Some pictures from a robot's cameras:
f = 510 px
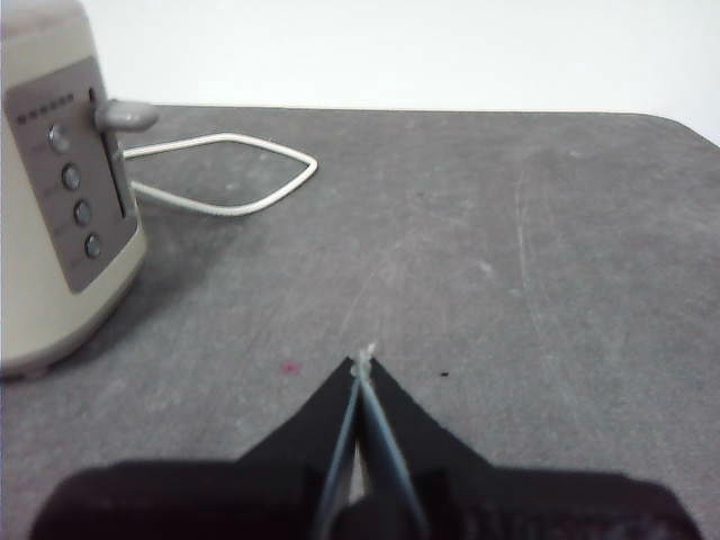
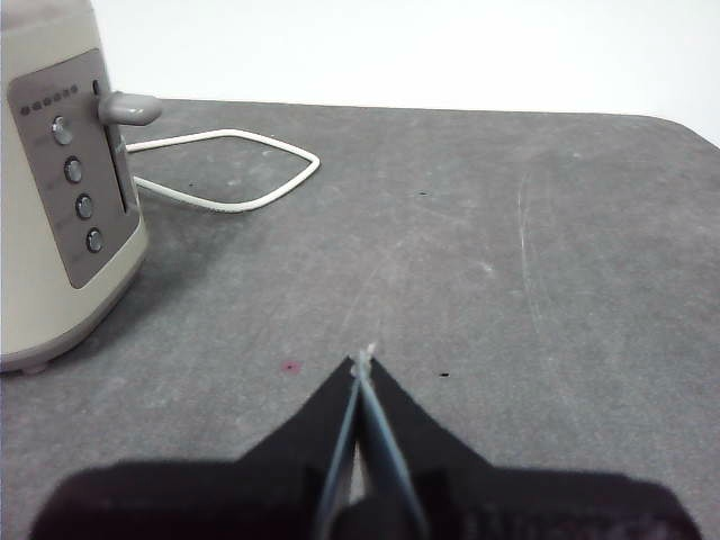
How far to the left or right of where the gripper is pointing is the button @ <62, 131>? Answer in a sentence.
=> The lateral move that lines the hand up with the button @ <62, 131> is 14.8 cm to the left.
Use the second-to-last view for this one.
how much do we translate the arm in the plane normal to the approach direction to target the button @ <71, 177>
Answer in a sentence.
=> To line the gripper up with the button @ <71, 177>, it should move 15.1 cm to the left and 2.2 cm up.
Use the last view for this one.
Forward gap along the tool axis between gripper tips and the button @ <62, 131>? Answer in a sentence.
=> Depth-wise, along the approach, the button @ <62, 131> lies in front of the fingers by 14.0 cm.
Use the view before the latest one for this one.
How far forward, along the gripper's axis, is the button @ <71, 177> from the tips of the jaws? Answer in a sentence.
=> The axial distance from the jaws to the button @ <71, 177> is 14.4 cm.
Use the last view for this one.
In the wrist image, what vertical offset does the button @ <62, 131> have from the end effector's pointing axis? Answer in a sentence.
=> In the end effector frame, the vertical misalignment between the approach axis and the button @ <62, 131> is 4.5 cm up.
